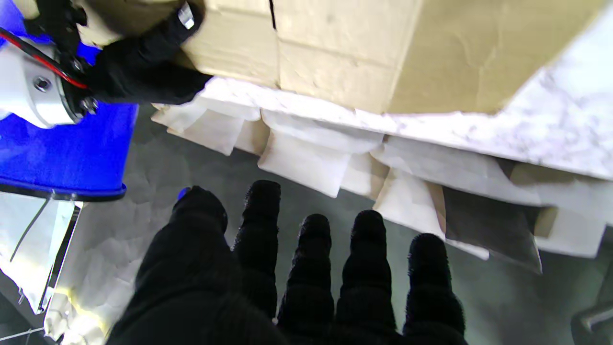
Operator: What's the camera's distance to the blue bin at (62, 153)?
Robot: about 15.6 in
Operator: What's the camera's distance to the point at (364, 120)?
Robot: about 20.1 in
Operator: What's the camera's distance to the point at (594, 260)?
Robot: about 24.2 in
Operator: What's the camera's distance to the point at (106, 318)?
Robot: about 41.2 in
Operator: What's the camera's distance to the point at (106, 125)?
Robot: about 17.5 in
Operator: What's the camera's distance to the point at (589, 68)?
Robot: about 7.6 in
